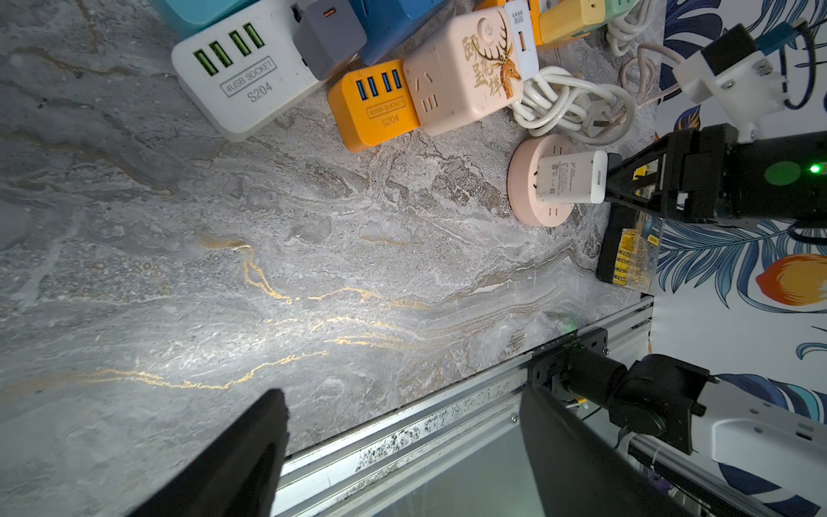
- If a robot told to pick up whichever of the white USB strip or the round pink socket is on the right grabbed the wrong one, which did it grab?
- the white USB strip
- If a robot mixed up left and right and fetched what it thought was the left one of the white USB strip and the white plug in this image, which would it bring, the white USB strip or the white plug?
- the white plug
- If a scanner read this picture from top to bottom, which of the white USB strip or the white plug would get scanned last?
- the white plug
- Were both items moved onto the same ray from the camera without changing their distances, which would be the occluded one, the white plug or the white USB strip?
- the white plug
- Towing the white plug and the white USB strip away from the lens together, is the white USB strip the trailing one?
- yes
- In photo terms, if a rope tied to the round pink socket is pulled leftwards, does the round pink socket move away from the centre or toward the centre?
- toward the centre
